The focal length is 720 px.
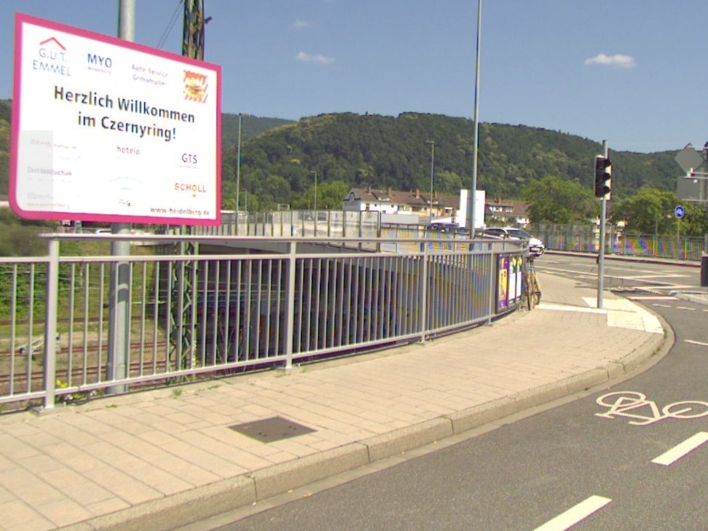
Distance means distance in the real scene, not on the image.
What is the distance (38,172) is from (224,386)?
118ft

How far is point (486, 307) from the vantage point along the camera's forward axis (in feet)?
36.6

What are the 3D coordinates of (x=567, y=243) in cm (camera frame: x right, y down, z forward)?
(1452, -144, 4899)

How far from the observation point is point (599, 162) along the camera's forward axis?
14.7 m

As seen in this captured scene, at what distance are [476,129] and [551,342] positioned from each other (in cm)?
1509

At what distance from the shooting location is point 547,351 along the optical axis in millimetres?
8667

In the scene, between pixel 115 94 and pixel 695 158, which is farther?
pixel 695 158

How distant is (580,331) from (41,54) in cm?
796

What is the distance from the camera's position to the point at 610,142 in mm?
14902

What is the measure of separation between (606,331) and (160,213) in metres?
7.06

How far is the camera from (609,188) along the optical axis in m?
14.7

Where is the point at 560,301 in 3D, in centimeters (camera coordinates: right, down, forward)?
(448, 74, 1565)

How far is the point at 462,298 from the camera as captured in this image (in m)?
10.1

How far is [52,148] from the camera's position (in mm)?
5749

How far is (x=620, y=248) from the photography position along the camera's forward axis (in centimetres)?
4423

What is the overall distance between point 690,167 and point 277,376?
30.4m

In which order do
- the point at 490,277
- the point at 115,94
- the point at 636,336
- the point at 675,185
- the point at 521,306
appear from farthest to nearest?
the point at 675,185
the point at 521,306
the point at 490,277
the point at 636,336
the point at 115,94

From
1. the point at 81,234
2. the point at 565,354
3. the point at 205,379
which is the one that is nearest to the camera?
the point at 81,234

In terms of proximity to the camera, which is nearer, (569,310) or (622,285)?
(569,310)

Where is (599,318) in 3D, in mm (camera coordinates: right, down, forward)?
(4277, 891, 12527)

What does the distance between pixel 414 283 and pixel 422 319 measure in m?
0.46

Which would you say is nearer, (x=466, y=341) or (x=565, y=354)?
(x=565, y=354)

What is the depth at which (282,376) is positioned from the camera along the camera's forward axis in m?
44.0
